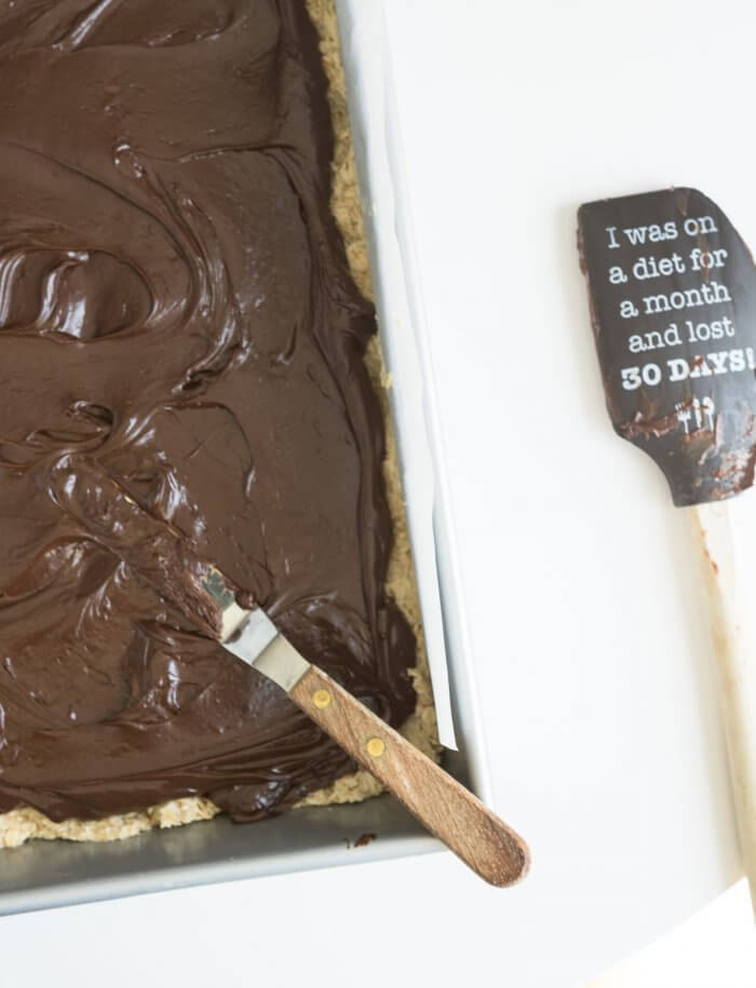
<question>What's the front-to-back distance from the offset spatula at x=288, y=671 to pixel x=530, y=571, relative to the camera? Measure in m. Just the number.</question>
<answer>0.091</answer>
<question>What's the front-to-back distance from pixel x=366, y=73 to pixel x=582, y=524, relative to the camera? Measure in m. Just the number.</question>
<answer>0.091</answer>
<question>How far is the offset spatula at x=288, y=671 located from the wooden spatula handle at x=416, y=781? Measure in m. Just the number.</question>
<answer>0.058</answer>
<question>Depth to the wooden spatula handle at x=416, y=781, please. Measure in m. Just the number.</question>
<answer>0.494</answer>
<question>Estimate, in the real 3D scene, the distance from pixel x=530, y=571 to pixel x=582, y=524. Measure in m. Just the number.</question>
<answer>0.029</answer>
<question>Measure pixel x=386, y=608 to pixel x=366, y=73, straight line. Measure in m. Just the number.</question>
<answer>0.190</answer>
<question>If I'm looking through this camera, how far away is pixel x=386, y=608? Measure in m. Just the number.</question>
<answer>0.539</answer>
